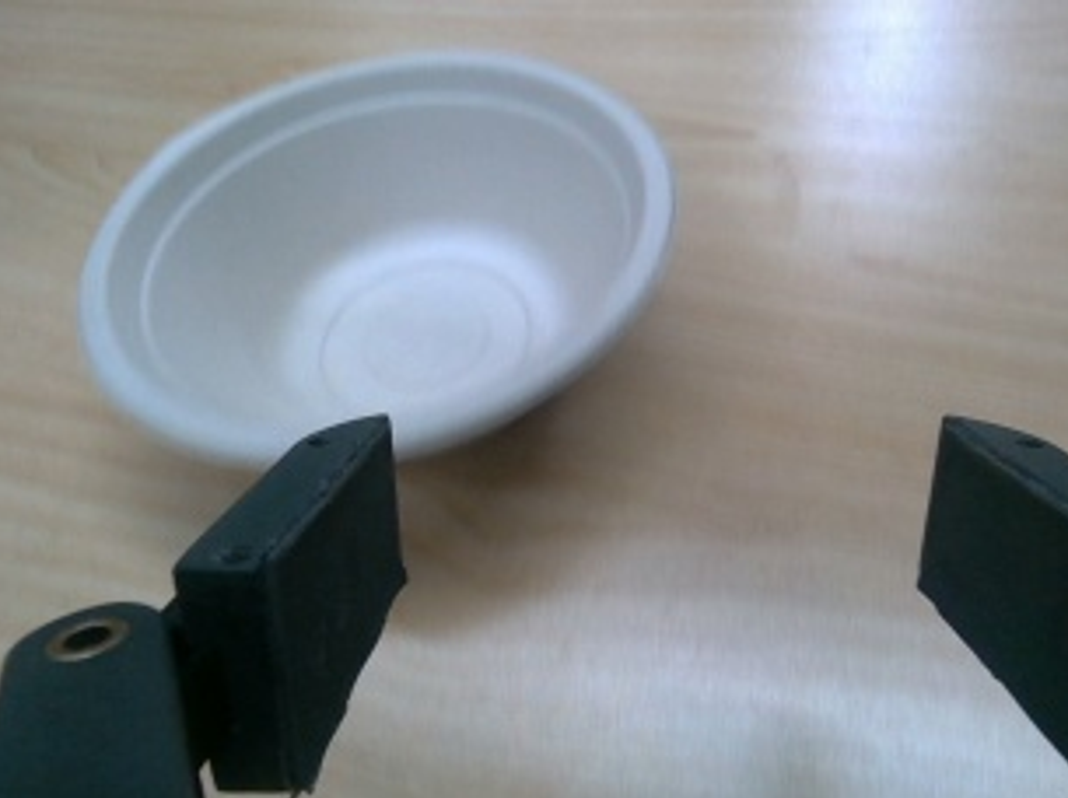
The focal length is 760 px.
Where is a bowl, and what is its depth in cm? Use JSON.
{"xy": [379, 250], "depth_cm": 21.8}
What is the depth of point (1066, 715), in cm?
7.4
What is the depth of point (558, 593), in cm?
16.3
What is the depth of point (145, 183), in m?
0.186
